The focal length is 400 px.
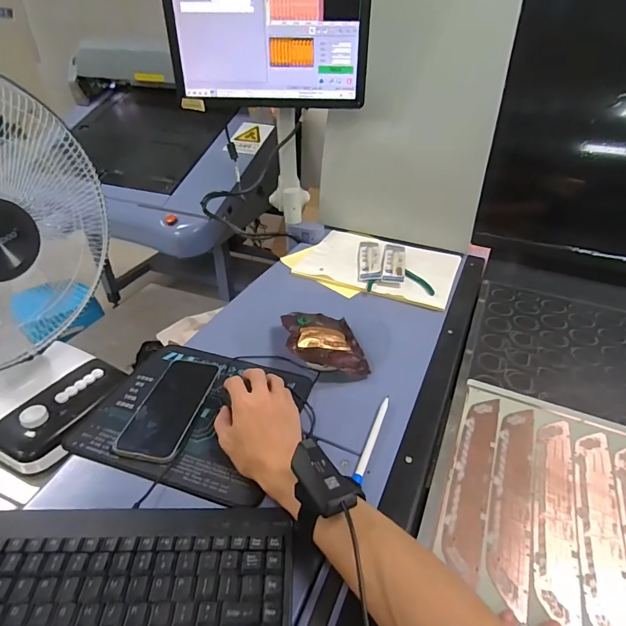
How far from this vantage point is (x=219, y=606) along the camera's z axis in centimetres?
32.4

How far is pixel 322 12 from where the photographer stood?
2.294 ft

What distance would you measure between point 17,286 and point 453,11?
97.9 centimetres

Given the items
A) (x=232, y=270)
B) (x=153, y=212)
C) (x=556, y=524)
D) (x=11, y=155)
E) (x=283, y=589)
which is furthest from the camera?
(x=232, y=270)

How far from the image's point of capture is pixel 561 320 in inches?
27.52

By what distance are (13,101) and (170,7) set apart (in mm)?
317

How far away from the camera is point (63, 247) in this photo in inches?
29.66

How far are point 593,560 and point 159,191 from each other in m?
1.547

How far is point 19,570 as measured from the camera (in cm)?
34.0

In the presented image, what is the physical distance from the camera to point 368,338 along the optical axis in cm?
65.5

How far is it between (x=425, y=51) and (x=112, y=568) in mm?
986

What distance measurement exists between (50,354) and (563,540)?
3.233 feet

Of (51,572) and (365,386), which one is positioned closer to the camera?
(51,572)

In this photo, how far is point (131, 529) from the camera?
368 millimetres

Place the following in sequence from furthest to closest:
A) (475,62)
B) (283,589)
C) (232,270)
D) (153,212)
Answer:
(232,270) > (153,212) > (475,62) > (283,589)

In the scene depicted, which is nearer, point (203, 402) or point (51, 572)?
point (51, 572)

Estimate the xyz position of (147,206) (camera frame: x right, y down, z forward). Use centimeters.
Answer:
(-60.9, -39.2, 146.2)

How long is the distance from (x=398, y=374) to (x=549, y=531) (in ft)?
0.805

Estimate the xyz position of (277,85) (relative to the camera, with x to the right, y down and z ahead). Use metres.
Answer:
(-0.068, -0.440, 0.769)

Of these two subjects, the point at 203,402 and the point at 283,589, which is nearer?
the point at 283,589

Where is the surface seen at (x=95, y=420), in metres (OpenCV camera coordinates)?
(-0.275, 0.135, 0.503)

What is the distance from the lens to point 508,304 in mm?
737

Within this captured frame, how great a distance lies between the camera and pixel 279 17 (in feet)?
2.327
